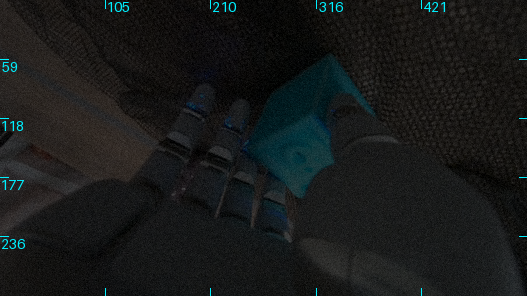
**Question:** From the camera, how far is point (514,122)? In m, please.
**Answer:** roughly 0.150 m

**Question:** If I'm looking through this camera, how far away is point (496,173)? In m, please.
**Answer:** roughly 0.174 m

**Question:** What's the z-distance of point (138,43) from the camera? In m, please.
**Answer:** roughly 0.199 m

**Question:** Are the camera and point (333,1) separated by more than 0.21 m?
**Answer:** no

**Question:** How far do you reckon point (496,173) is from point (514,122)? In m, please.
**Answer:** roughly 0.039 m

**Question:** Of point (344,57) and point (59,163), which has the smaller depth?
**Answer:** point (344,57)

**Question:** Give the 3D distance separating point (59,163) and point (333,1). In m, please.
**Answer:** roughly 0.597 m

